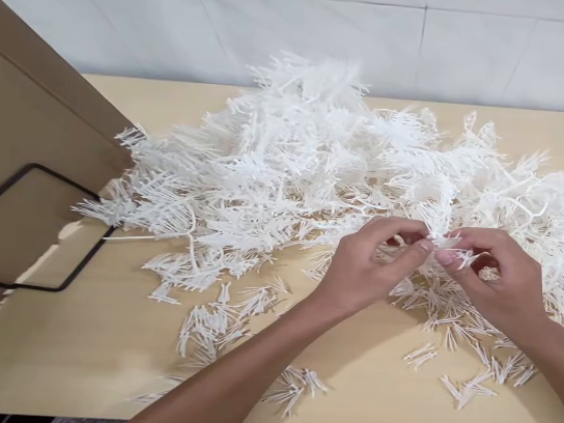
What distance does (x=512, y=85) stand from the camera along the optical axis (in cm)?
47.8

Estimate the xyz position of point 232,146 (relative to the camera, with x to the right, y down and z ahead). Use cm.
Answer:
(-4.5, -8.8, 40.5)

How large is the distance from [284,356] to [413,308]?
0.140m

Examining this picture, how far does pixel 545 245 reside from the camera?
30.3 centimetres

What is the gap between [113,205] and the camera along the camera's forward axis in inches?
18.15

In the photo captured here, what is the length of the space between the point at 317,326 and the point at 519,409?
0.714 feet

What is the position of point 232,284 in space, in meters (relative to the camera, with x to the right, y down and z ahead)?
(-0.050, 0.106, 0.388)

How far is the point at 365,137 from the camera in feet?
1.213

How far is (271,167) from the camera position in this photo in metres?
0.354

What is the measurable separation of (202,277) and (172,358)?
4.12 inches

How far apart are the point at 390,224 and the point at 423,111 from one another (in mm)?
220

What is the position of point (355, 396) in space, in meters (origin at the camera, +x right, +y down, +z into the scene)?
(0.061, 0.224, 0.274)

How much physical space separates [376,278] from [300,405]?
178 millimetres

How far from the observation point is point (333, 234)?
1.168ft

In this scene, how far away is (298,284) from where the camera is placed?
0.368 meters

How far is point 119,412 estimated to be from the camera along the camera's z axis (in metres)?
0.335

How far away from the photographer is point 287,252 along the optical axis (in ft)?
1.302
